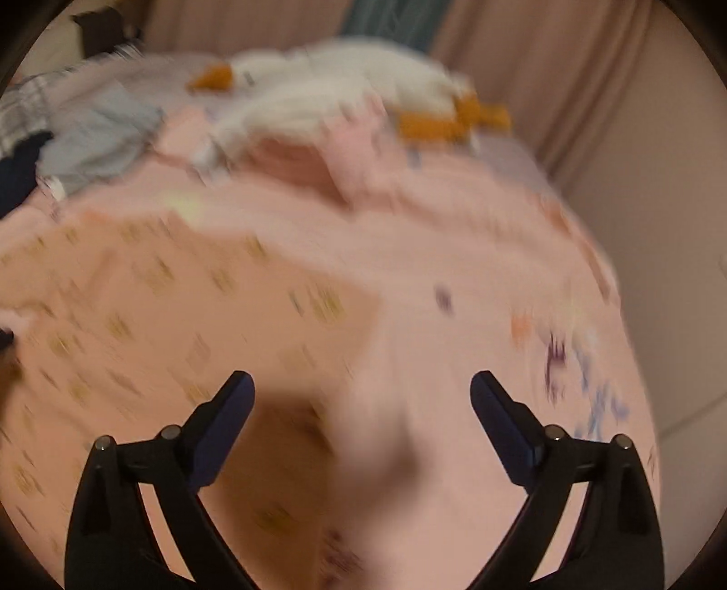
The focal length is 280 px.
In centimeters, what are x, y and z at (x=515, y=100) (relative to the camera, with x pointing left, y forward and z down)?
(-63.9, 82.8, -83.5)

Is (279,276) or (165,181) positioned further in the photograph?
(165,181)

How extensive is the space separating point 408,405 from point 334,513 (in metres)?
0.114

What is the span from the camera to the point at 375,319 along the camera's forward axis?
27.7 cm

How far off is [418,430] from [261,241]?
0.835 ft

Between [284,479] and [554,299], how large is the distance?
0.459m

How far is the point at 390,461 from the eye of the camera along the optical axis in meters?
0.194

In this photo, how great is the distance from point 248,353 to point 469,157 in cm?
64.8

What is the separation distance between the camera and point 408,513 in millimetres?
168

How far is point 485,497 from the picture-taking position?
7.34 inches

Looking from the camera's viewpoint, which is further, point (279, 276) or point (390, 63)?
point (390, 63)

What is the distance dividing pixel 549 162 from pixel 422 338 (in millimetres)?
1303

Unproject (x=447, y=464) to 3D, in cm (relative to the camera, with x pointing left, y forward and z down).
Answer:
(-7.2, 20.3, 14.5)

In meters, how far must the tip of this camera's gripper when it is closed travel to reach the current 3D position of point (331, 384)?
0.106

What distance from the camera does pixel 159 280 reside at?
0.752ft

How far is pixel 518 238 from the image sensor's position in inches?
16.77

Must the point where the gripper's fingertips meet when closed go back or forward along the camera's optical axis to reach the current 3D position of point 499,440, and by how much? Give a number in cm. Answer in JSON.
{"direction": "back", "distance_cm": 4.7}

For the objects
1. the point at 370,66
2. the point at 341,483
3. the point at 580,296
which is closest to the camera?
the point at 341,483

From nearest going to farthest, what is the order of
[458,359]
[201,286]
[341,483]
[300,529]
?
[300,529], [341,483], [201,286], [458,359]

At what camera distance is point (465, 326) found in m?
0.307

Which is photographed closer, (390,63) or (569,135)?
(390,63)

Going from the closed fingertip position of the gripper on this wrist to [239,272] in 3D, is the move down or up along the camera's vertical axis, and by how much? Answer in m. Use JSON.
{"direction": "up", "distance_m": 0.061}

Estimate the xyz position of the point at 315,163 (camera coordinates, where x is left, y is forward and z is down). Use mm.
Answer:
(62, 319, -168)

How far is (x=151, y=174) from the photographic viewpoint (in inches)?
12.85

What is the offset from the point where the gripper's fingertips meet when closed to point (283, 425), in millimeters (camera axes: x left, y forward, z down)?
(63, 61, 62)

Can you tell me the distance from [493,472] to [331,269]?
26.9 centimetres

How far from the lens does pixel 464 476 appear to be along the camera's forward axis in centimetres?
19.8
